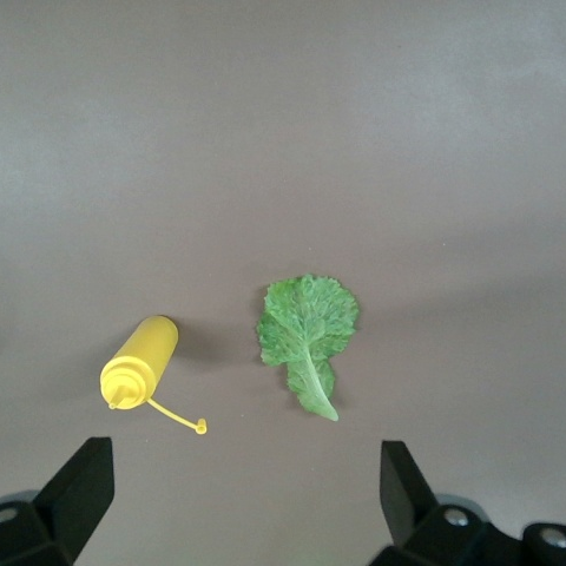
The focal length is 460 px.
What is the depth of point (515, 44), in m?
0.484
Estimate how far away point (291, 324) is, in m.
0.516
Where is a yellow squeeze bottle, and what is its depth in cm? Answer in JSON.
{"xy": [130, 377], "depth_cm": 38.1}
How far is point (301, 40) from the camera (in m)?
0.470
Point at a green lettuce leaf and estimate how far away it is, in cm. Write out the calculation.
Position in the image: (305, 327)
Opposite edges: (293, 392), (316, 276)
Size in the image = √((316 − 293)² + (392 − 276)²) = 118 px
Real size ≈ 14.0 cm
Depth = focal length × real size / size in the image = 460 × 14.0 / 118 = 54.6 cm
